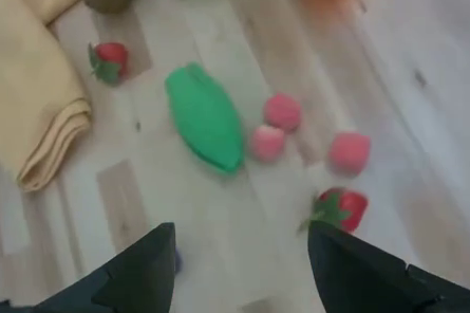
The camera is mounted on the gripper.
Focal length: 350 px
Query: To point the jaws dead-on at the red strawberry at column 109, row 55, how much should they move horizontally and vertically in the gripper's frame? A rough figure will do.
Result: 10 centimetres to the left; 5 centimetres up.
Query: how far forward along the approach axis is the red strawberry at column 109, row 55 relative to the finger tips
A rough figure will do.
Result: Roughly 23 centimetres.
Query: does the gripper need to shift right to line up with the yellow cloth at column 17, row 92
True or false?
Result: False.
Query: How far in the gripper's pointing direction does the yellow cloth at column 17, row 92 lie beyond the fingertips? A rough figure will do.
Result: Roughly 26 centimetres.
